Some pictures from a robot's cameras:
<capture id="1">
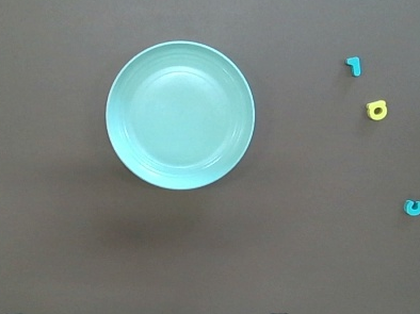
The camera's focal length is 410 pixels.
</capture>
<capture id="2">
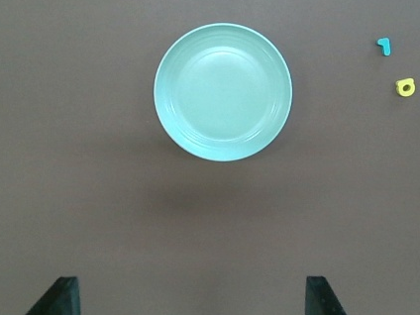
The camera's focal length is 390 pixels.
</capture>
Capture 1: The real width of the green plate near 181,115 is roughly 0.20 metres.
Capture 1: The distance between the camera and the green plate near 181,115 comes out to 0.57 metres.
